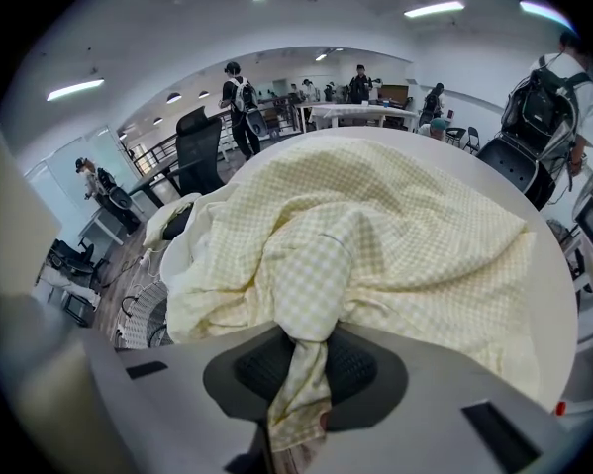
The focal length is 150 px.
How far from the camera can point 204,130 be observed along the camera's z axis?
110.4 cm

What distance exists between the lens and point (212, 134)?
1119mm

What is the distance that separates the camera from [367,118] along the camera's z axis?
5.457 ft

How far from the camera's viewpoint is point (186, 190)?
1341 millimetres

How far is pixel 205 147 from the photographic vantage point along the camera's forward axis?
117.8cm

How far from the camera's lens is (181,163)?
4.129 feet

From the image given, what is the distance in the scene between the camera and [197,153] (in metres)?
1.206

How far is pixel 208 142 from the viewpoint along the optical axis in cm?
115.3

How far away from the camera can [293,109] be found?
4.157 meters
